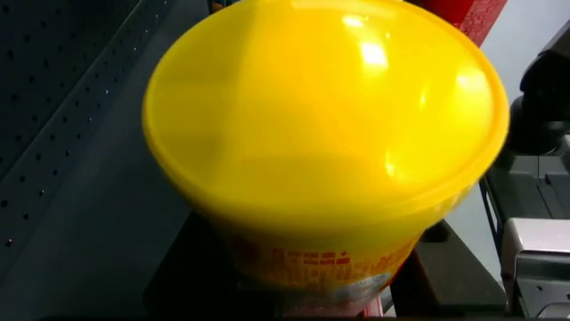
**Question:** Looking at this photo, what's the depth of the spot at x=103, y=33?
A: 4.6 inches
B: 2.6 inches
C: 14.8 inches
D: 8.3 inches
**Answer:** C

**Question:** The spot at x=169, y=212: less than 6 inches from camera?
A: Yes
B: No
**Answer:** B

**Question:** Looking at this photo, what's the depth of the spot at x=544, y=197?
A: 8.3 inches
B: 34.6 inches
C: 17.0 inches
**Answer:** C

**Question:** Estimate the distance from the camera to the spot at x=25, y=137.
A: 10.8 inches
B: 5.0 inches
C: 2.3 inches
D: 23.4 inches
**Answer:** A

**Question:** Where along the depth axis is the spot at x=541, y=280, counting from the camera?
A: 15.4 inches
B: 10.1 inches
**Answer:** A

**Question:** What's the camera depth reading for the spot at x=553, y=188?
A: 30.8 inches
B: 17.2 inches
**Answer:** B

